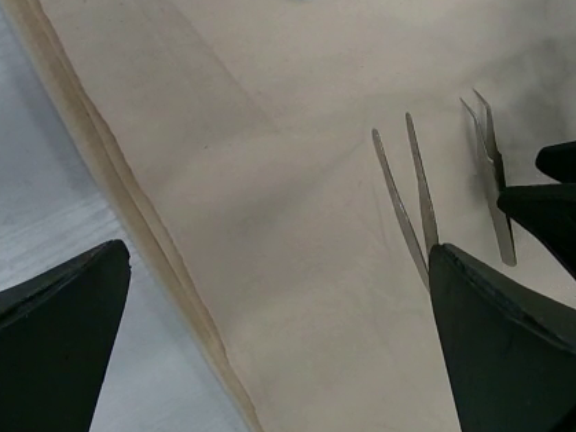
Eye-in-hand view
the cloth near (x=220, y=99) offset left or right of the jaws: Left: 29 mm
